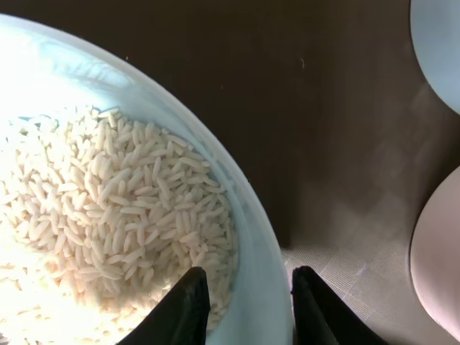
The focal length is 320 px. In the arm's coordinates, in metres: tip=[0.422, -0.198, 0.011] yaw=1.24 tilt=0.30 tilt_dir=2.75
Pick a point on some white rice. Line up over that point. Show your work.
White rice: pixel (110, 218)
Where the gripper would land: (246, 274)
Error right in the image ~ -0.040 m
Error up in the image ~ 0.019 m
Image right, in the arm's axes = (cos(yaw), sin(yaw)) = (cos(1.24), sin(1.24)) = (0.325, 0.946)
Image up, in the arm's axes = (-sin(yaw), cos(yaw)) = (-0.946, 0.325)
Move = error right * image right + error up * image up = -0.040 * (0.325, 0.946) + 0.019 * (-0.946, 0.325) = (-0.031, -0.032) m
New position = tip + move = (0.422, -0.198) + (-0.031, -0.032) = (0.391, -0.230) m
Distance to move = sqrt((-0.031)**2 + (-0.032)**2) = 0.045 m
Lined up before moving (within 0.02 m)? 0.045 >= 0.02, so no
